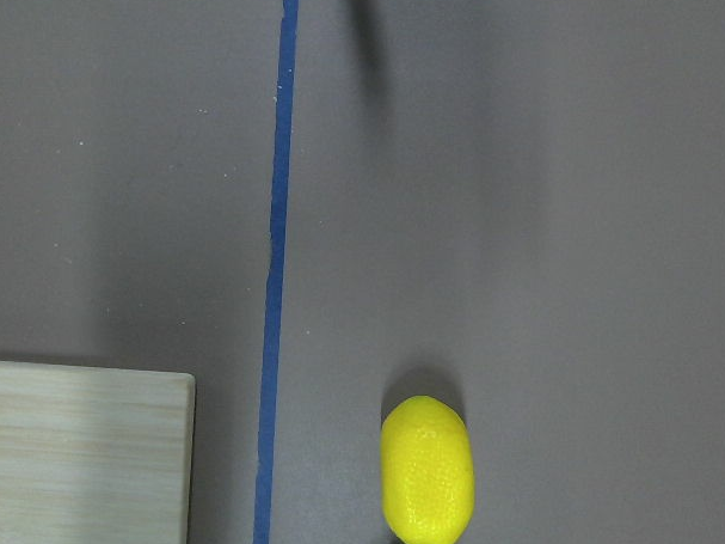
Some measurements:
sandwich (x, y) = no sandwich visible
the lemon distance from viewpoint (cm) = 30.4
